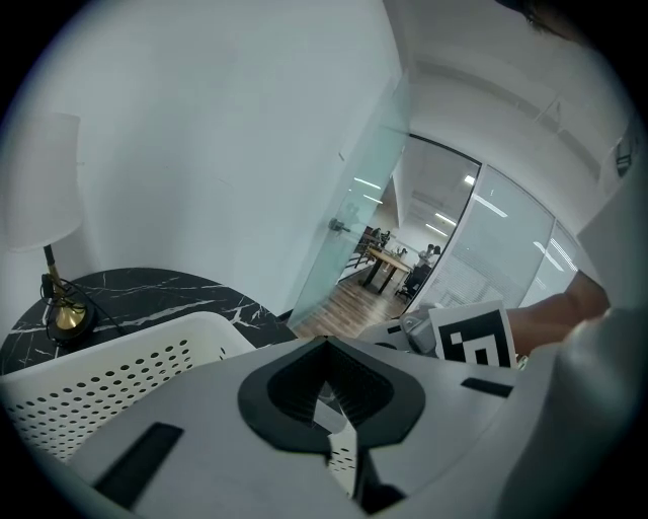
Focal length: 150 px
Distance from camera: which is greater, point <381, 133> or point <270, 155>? point <381, 133>
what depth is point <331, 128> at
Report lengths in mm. 645 millimetres
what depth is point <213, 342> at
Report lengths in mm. 127 millimetres
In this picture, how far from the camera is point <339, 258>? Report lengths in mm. 1403 millimetres
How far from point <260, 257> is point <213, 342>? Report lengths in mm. 647 millimetres
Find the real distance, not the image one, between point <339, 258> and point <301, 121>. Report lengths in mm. 1089 millimetres
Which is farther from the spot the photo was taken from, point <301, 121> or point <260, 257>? point <260, 257>
